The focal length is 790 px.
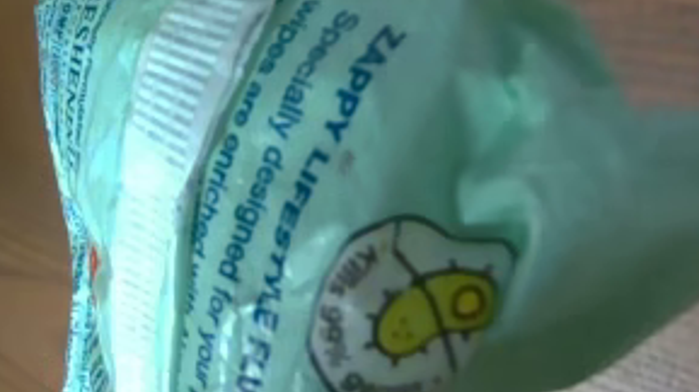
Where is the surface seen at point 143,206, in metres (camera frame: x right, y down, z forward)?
(-0.018, 0.001, 0.068)

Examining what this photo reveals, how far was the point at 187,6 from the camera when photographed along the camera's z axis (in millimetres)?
71

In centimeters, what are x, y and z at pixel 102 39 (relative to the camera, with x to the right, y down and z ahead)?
(-2.5, -1.6, 7.9)

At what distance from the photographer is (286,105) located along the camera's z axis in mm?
63

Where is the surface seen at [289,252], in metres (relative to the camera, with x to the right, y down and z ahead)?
(-0.005, 0.004, 0.061)

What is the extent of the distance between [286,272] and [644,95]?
244 mm

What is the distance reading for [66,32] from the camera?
0.279 feet

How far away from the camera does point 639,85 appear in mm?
282

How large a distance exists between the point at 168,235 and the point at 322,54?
0.77 inches

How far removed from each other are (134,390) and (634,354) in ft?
0.87

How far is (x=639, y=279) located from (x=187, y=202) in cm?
3.8

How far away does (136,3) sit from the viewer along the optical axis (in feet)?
0.25

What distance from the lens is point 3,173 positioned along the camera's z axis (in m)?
0.41

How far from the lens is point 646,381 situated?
0.30 m

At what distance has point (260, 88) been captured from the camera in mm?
64

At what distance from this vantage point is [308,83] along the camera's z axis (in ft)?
0.21

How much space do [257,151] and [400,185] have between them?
11mm
